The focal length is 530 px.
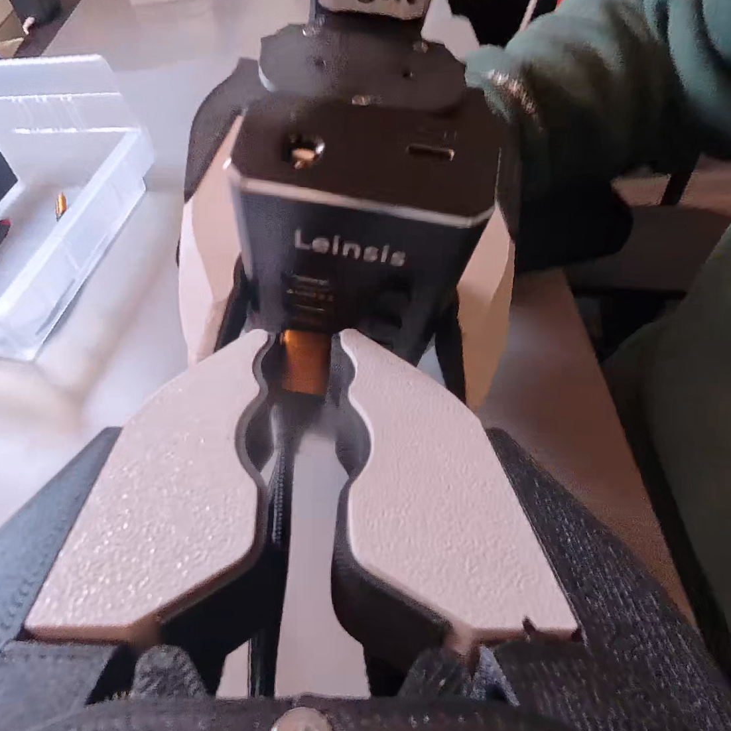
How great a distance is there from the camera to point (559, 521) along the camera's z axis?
8.1 centimetres

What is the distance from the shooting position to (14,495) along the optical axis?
0.277 meters

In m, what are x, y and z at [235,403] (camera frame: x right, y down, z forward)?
(-0.025, 0.007, 0.099)

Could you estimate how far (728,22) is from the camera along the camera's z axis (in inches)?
11.97

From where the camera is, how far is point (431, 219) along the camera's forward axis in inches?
4.01

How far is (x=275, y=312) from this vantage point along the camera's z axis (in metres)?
0.133

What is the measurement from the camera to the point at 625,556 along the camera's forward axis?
0.253 feet

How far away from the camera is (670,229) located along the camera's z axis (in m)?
0.468

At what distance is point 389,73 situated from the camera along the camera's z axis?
7.37 inches

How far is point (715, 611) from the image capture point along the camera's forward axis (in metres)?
0.226

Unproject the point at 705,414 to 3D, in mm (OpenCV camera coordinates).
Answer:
(142, 22, 247)
